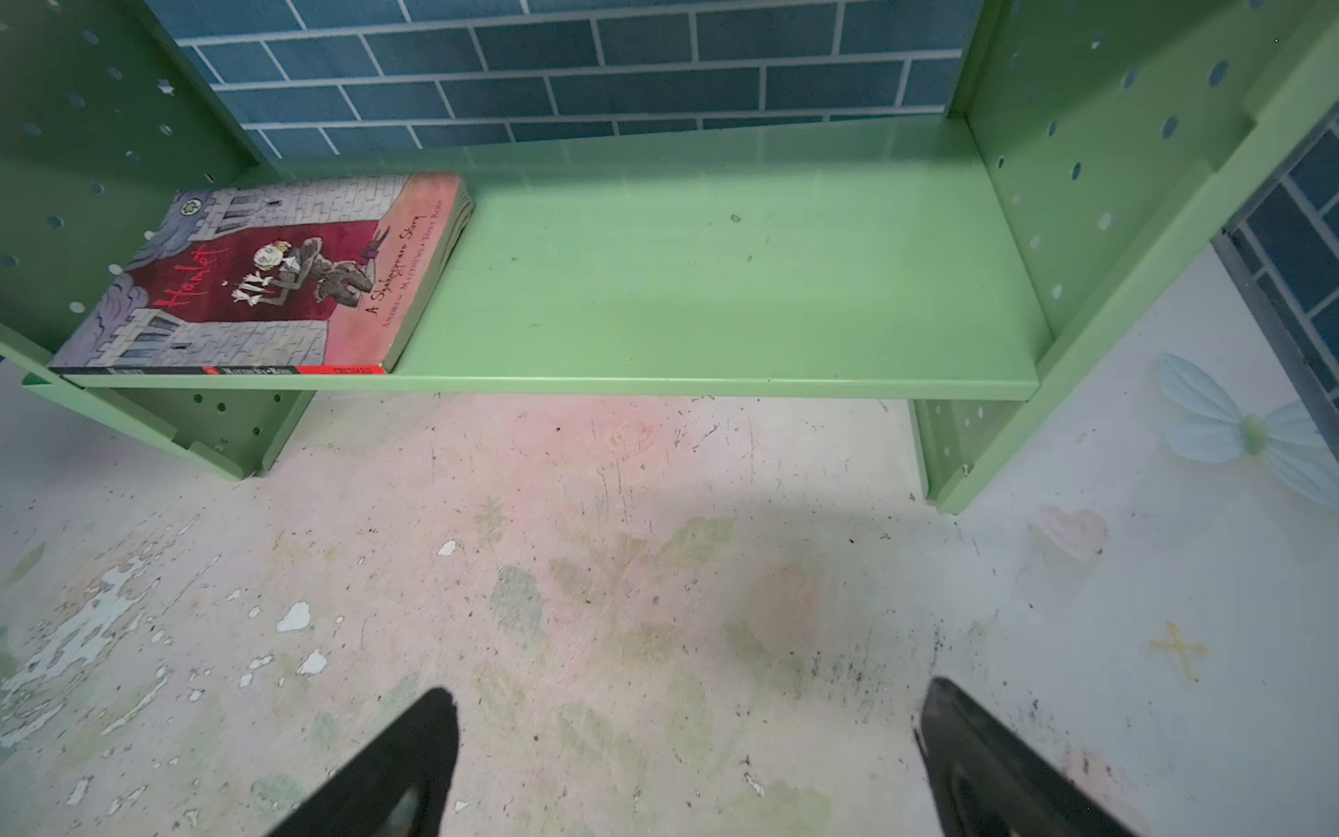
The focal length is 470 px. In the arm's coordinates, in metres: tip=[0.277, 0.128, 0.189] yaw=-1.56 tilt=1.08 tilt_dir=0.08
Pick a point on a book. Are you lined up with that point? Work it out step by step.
Book: pixel (286, 277)
Spot straight below the gripper: (720, 755)
Gap right in the image ≈ -0.220 m
Gap up in the image ≈ 0.205 m
Image right, in the arm's axes = (cos(yaw), sin(yaw)) = (cos(-1.56), sin(-1.56)) = (0.011, -1.000)
Image up, in the arm's axes = (-sin(yaw), cos(yaw)) = (1.000, 0.011)
Move = gap right × image right + gap up × image up = -0.220 × (0.011, -1.000) + 0.205 × (1.000, 0.011) = (0.203, 0.222) m
Goal = tip + move = (0.277, 0.128) + (0.203, 0.222) = (0.480, 0.350) m
Length of the move = √(0.203² + 0.222²) = 0.301 m
Lined up (within 0.02 m)? 0.301 ≥ 0.02, so no
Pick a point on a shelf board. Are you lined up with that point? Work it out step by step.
Shelf board: pixel (797, 259)
Spot straight below the gripper: (720, 755)
Gap right in the image ≈ 0.056 m
Gap up in the image ≈ 0.188 m
Image right, in the arm's axes = (cos(yaw), sin(yaw)) = (cos(-1.56), sin(-1.56)) = (0.011, -1.000)
Image up, in the arm's axes = (-sin(yaw), cos(yaw)) = (1.000, 0.011)
Move = gap right × image right + gap up × image up = 0.056 × (0.011, -1.000) + 0.188 × (1.000, 0.011) = (0.189, -0.054) m
Goal = tip + move = (0.277, 0.128) + (0.189, -0.054) = (0.466, 0.074) m
Length of the move = √(0.189² + (-0.054)²) = 0.197 m
Lined up (within 0.02 m)? 0.197 ≥ 0.02, so no
